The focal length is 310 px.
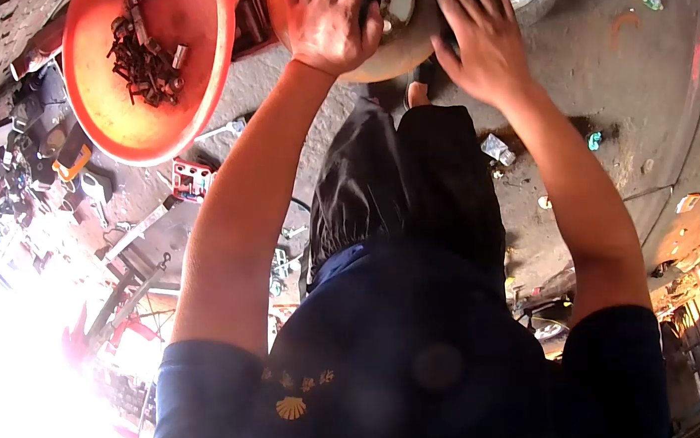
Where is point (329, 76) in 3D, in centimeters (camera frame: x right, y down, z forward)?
(-2.8, -17.8, 35.6)

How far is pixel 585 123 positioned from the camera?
1.127 m

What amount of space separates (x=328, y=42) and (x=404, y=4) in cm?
10.7

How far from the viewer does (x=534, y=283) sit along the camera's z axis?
2110mm

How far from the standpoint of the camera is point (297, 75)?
336 mm

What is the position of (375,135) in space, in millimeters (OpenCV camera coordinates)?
(64, -213, 758)

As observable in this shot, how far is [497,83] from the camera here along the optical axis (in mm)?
304

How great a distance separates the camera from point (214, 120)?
52.43 inches

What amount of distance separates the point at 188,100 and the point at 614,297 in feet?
2.145

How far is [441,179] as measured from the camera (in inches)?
23.81

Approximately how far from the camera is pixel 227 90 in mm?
1207

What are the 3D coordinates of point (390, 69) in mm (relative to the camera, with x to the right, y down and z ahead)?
(54, -211, 396)

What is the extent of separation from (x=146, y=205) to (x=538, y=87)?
2.217m

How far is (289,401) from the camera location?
0.652ft

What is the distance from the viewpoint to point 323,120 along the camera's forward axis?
128.5cm
